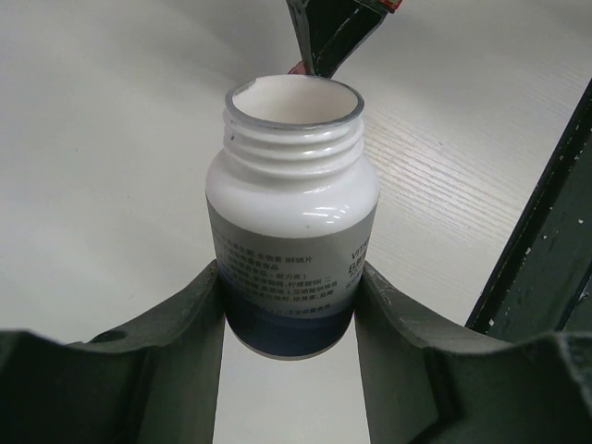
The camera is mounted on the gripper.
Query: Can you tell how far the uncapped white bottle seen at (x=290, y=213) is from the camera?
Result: Roughly 0.090 m from the viewpoint.
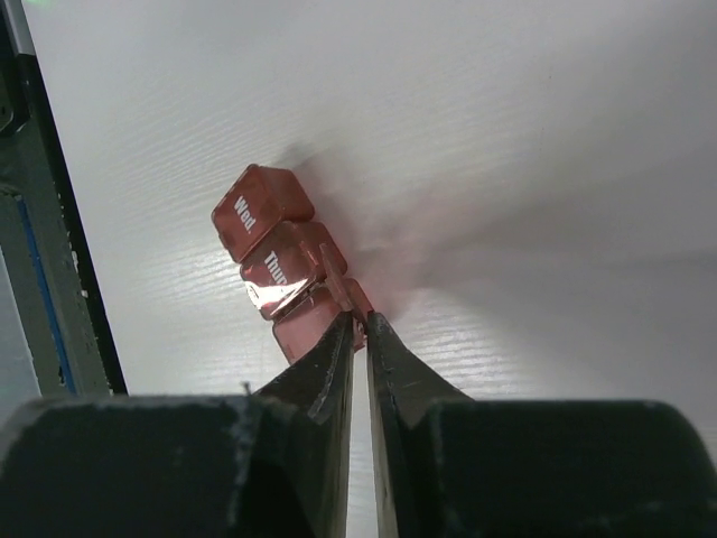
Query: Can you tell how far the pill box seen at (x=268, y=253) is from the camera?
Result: Roughly 0.171 m from the viewpoint.
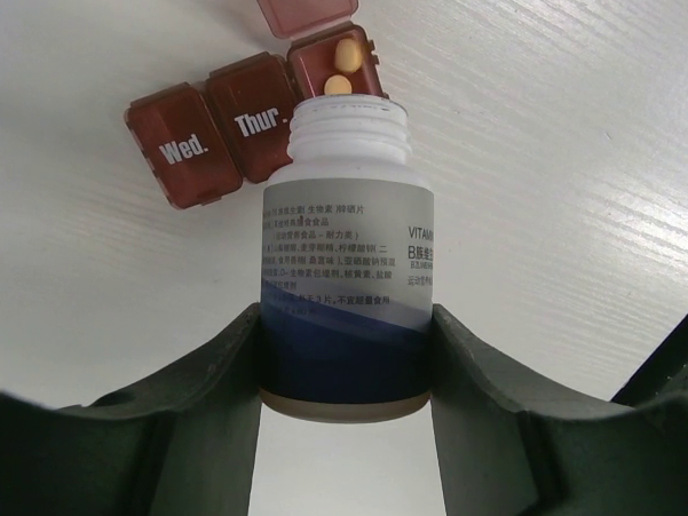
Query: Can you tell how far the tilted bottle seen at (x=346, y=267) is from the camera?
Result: Roughly 0.111 m from the viewpoint.
